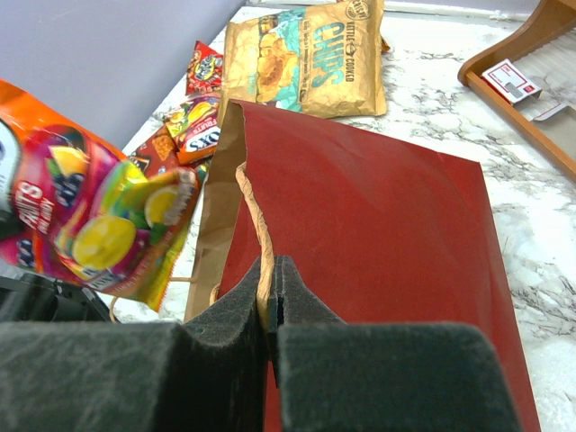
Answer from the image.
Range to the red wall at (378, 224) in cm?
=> Approx. 22.1 cm
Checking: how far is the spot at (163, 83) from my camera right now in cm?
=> Approx. 83.2 cm
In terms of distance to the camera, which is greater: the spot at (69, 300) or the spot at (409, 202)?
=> The spot at (69, 300)
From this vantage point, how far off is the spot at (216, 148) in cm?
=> Approx. 31.4 cm
